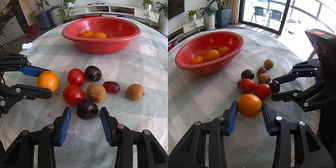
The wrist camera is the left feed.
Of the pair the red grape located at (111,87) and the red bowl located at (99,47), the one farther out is the red bowl.
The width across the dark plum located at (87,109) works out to 2.7 cm.
